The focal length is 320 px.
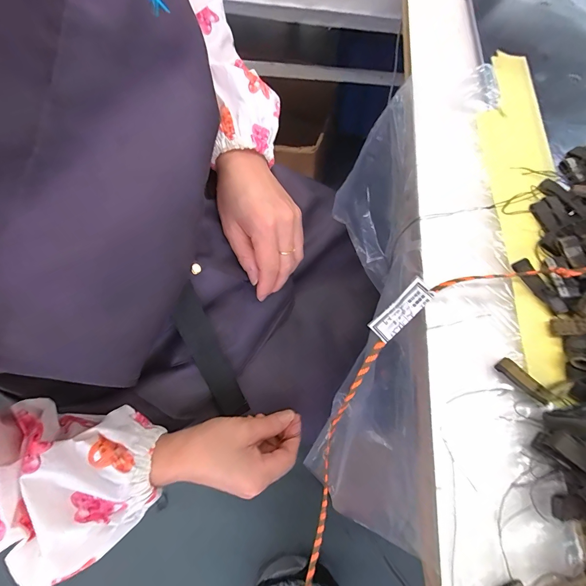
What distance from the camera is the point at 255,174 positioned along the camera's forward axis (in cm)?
27.3

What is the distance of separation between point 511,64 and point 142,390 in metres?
0.452

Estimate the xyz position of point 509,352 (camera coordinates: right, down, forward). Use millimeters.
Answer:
(127, 35, 188)

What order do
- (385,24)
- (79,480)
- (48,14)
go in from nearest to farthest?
(48,14) < (79,480) < (385,24)

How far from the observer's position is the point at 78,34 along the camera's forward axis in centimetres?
14.3

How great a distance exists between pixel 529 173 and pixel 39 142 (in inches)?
11.77

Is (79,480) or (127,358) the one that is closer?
(127,358)

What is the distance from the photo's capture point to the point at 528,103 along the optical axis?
0.270 m

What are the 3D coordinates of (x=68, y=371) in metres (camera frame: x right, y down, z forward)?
(-0.106, 0.037, 0.152)

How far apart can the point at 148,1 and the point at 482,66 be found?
27.7 cm

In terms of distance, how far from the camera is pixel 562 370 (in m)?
0.179

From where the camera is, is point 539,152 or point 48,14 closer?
point 48,14

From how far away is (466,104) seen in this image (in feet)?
0.912

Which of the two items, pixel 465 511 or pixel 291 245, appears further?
pixel 291 245

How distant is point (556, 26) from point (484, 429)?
1.503ft

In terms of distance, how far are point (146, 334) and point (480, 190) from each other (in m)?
0.251

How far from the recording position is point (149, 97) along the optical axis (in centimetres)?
17.2

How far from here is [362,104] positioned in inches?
44.98

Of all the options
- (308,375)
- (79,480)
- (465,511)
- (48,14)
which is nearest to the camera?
(48,14)

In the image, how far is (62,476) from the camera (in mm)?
211

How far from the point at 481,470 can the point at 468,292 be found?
10.2 cm

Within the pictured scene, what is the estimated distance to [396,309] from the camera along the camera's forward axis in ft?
0.695

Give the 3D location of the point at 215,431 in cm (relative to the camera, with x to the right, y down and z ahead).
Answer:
(-6.3, 11.2, 26.0)
